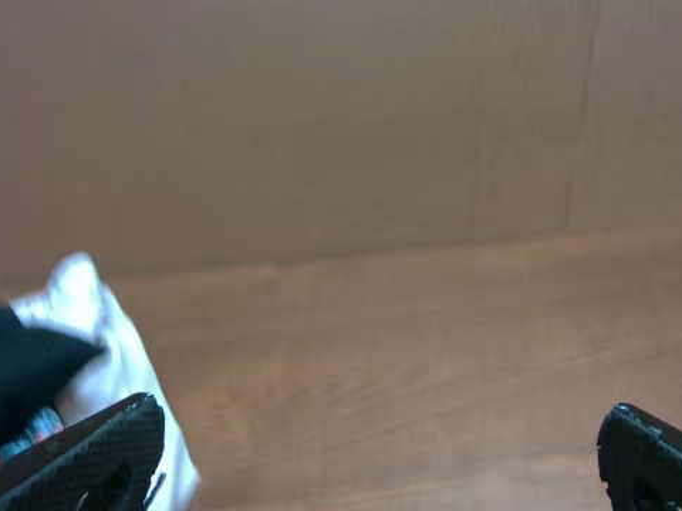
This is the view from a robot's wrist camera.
(1) Which one is the hand closer to, the black garment at pixel 3,364 or the cream garment at pixel 76,310?
(A) the cream garment (B) the black garment
Solution: B
